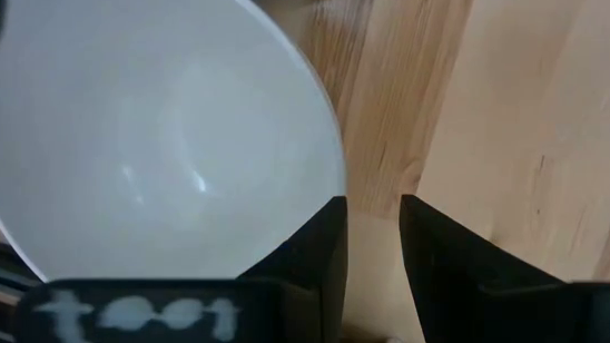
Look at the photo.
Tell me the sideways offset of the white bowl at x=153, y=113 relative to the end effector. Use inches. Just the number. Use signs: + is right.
-4.2

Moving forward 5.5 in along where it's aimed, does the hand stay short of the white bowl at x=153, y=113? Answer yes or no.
No

